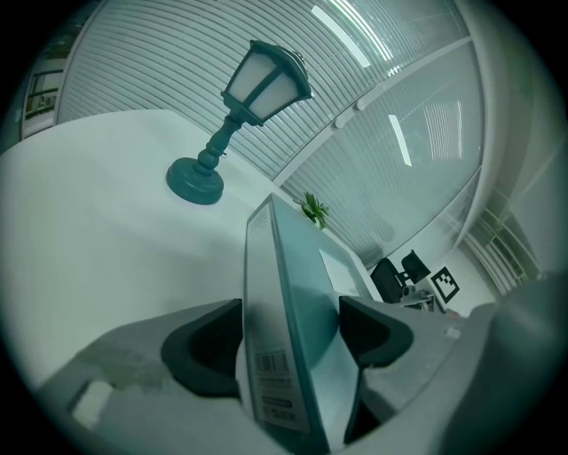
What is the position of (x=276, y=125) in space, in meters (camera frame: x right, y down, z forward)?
(-0.031, -0.303, 0.332)

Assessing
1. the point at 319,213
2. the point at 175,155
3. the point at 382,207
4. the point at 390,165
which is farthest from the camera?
the point at 382,207

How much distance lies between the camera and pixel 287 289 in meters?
0.07

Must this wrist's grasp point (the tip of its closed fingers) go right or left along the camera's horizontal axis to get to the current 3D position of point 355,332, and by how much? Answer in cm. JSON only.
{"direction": "right", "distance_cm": 3.1}

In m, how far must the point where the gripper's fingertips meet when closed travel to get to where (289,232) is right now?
0.05

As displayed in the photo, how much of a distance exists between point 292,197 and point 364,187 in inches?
12.41

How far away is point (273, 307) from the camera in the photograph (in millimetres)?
91

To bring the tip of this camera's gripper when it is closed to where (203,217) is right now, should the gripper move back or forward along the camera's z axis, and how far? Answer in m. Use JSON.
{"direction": "forward", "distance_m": 0.023}

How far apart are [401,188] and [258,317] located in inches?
31.30

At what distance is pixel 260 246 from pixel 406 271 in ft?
3.53

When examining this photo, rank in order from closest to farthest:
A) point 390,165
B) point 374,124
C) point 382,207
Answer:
1. point 374,124
2. point 390,165
3. point 382,207

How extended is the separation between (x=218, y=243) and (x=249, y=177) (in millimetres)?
225

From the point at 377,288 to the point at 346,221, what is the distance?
0.65 m

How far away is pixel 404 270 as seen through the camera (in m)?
0.79

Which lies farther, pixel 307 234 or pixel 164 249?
pixel 307 234

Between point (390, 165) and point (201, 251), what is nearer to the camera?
point (201, 251)

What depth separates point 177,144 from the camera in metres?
0.17

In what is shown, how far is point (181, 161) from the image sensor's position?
0.12 m

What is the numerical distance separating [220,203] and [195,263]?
9.6 centimetres

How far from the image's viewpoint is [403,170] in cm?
46.8

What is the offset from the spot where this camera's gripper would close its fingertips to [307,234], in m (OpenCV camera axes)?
(0.012, -0.049, 0.020)

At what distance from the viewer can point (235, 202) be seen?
0.650 feet

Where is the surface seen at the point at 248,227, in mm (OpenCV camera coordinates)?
(-47, -3, 159)

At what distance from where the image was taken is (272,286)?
3.17 inches

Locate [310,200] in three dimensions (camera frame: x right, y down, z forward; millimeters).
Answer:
(50, -64, 283)

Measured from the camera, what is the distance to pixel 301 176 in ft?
1.48

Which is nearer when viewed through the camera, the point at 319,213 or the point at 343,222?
the point at 319,213
